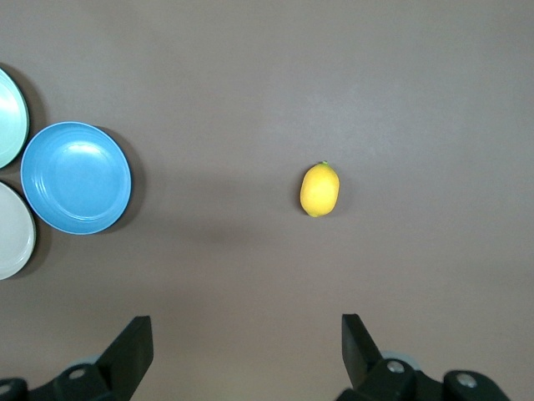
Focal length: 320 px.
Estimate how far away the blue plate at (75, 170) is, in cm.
57.1
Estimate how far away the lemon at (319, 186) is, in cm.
54.3
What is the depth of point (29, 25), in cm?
55.7
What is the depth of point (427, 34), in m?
0.525
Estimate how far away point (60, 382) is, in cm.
10.0
